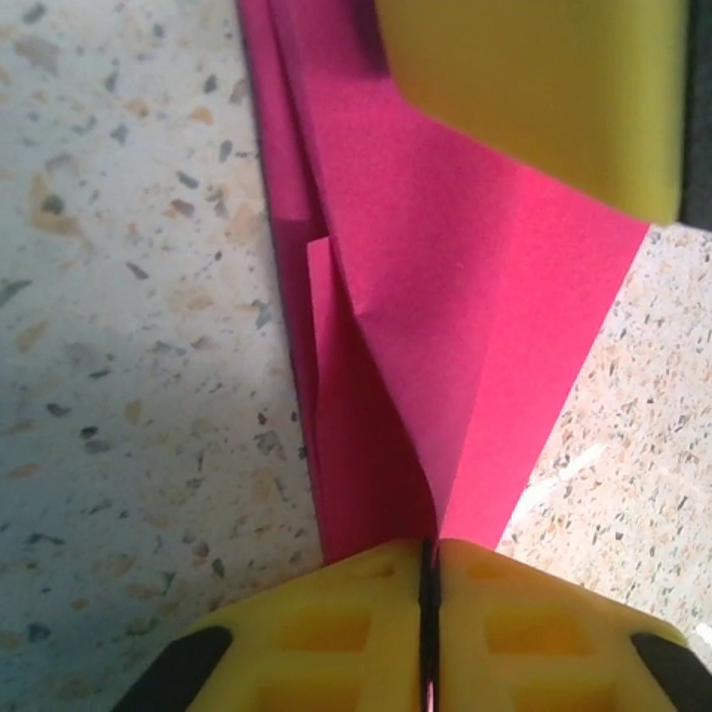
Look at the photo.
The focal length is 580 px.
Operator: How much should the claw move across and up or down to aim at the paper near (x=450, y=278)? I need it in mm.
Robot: right 3 mm, up 43 mm
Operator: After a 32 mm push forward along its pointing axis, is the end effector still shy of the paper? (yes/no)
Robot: no
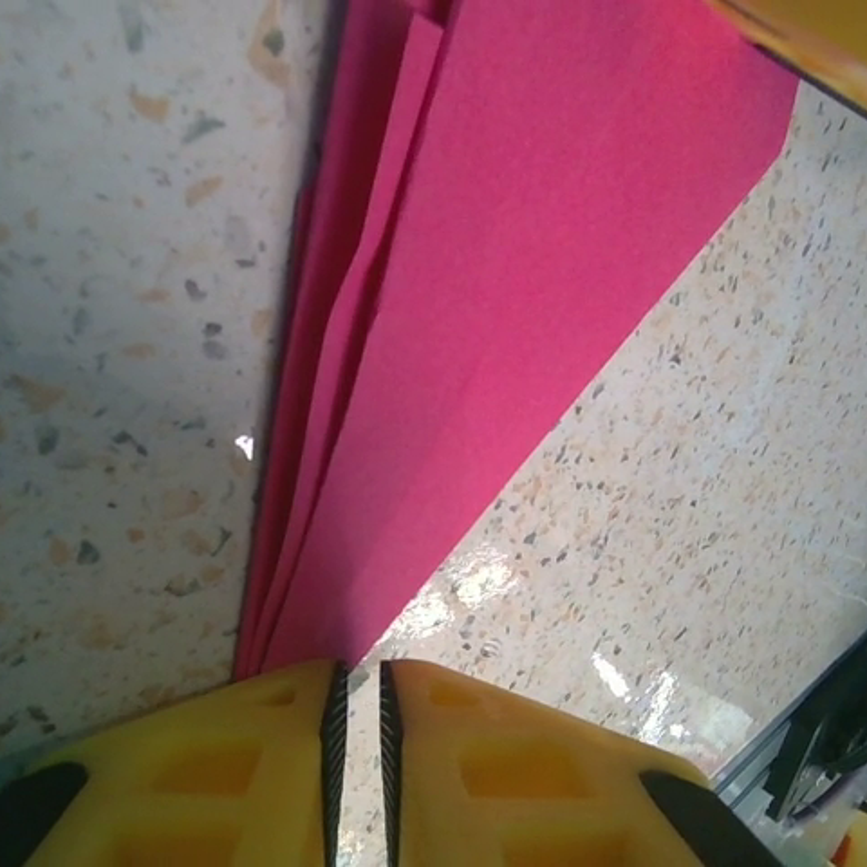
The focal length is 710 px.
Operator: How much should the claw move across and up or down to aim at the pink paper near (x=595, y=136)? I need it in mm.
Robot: right 28 mm, up 66 mm
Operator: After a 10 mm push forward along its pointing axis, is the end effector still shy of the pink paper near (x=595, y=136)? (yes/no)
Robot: yes
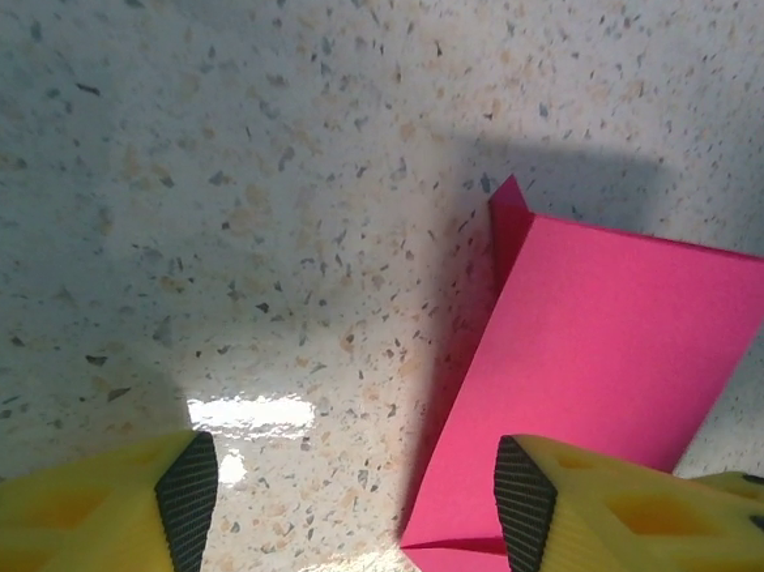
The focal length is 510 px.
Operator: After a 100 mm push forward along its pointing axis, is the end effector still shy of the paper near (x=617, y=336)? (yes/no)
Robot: no
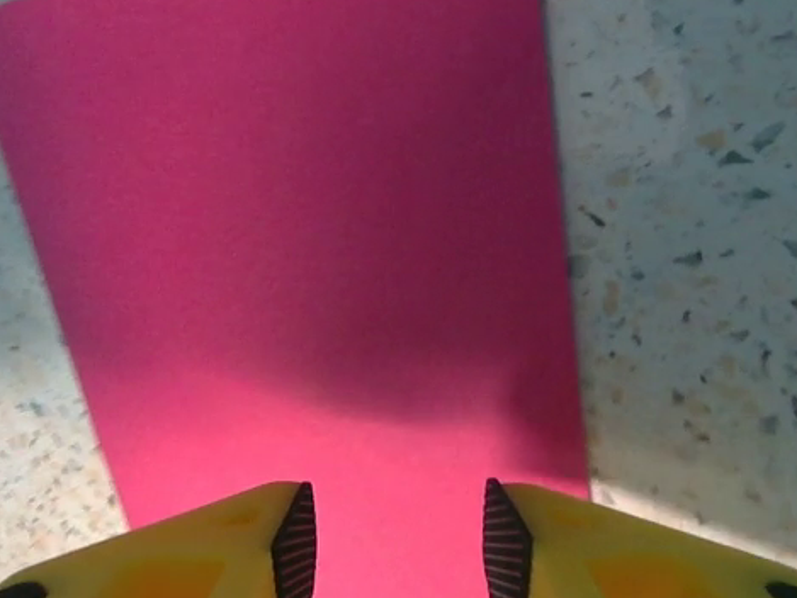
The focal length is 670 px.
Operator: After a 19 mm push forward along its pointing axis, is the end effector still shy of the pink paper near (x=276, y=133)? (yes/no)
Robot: yes
